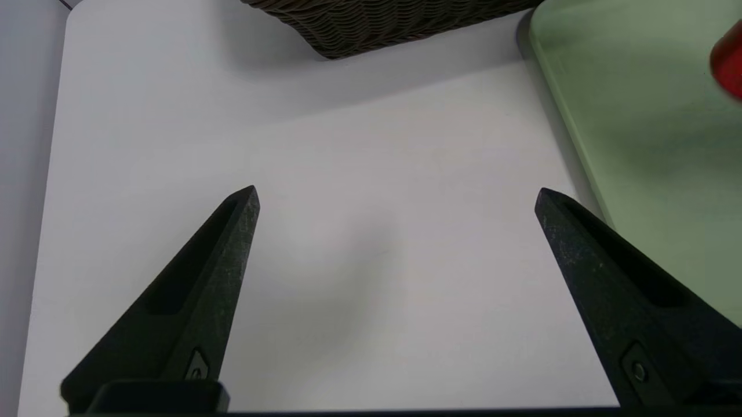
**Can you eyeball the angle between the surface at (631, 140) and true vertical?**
Approx. 90 degrees

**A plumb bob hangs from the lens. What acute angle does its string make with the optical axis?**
Approx. 21 degrees

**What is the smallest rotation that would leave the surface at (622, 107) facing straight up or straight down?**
Approx. 1 degree

